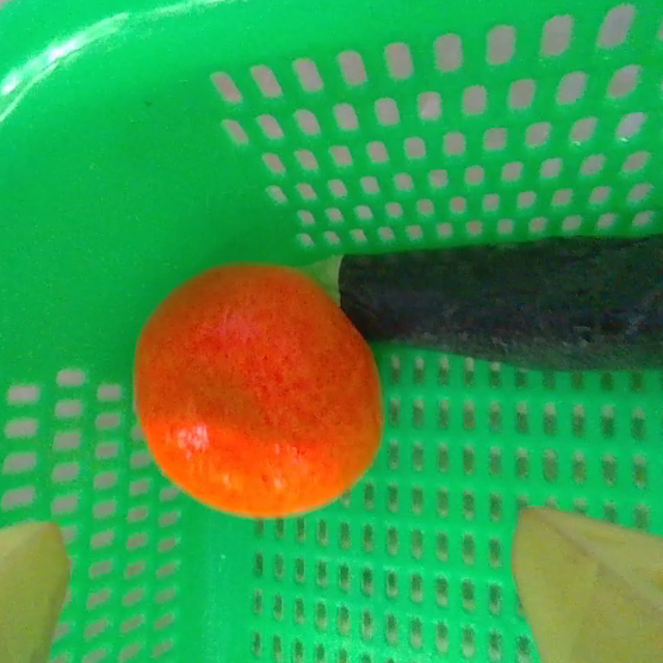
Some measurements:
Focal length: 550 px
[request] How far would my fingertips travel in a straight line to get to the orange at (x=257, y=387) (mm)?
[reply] Approximately 32mm.
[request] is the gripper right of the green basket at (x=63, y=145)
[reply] Yes.
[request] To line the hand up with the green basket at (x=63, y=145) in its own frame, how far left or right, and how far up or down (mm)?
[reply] Go 41mm to the left and 61mm up.
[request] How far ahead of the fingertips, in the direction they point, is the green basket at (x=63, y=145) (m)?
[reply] Roughly 0.036m ahead of the tips.
